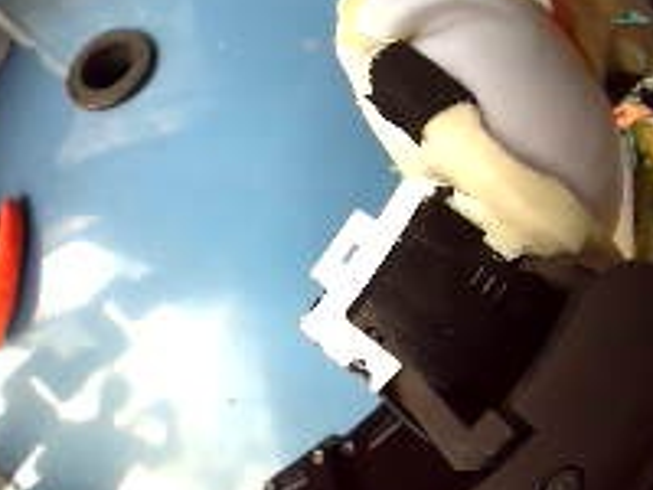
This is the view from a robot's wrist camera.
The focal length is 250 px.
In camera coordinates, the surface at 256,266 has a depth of 15.7 cm.
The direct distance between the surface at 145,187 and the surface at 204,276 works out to 7.0 cm.
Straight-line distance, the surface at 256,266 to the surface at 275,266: 1.3 cm.
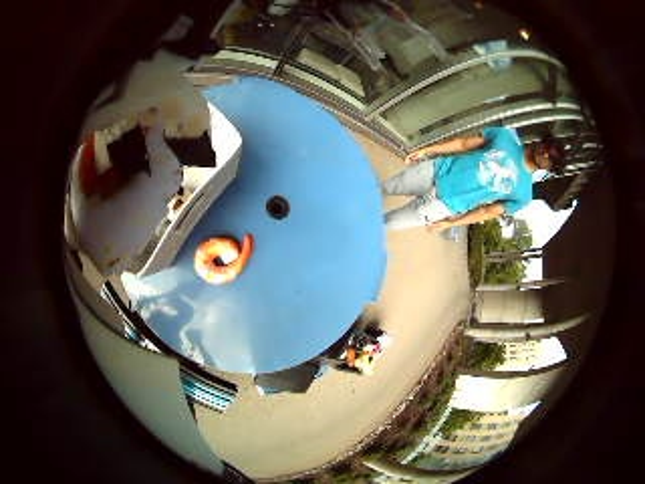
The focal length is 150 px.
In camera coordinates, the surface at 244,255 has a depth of 34.2 cm.
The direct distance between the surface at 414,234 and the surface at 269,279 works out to 260.3 cm.
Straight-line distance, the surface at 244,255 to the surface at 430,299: 352.9 cm.
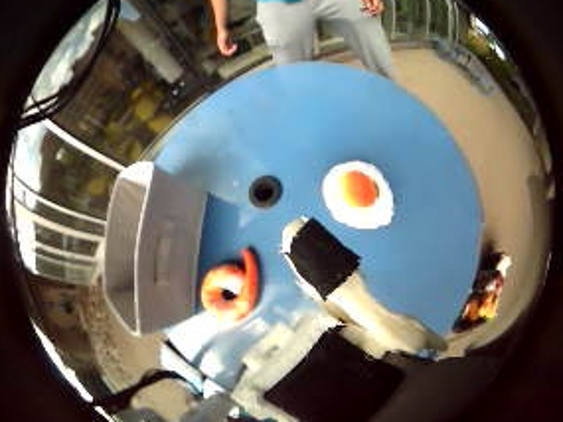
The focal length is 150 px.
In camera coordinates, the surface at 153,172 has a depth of 20.3 cm.
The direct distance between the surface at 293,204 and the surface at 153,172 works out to 26.8 cm.
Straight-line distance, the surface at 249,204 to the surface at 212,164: 17.6 cm.
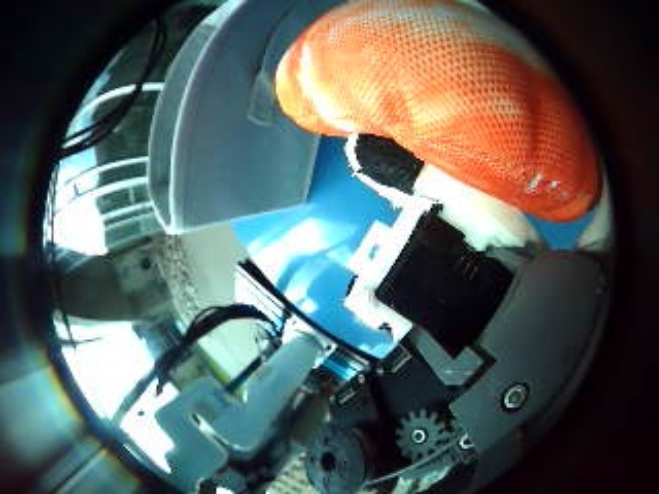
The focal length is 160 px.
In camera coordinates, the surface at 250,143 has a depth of 9.9 cm.
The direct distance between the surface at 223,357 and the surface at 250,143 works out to 710.9 cm.
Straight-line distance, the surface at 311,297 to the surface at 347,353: 21.0 cm.
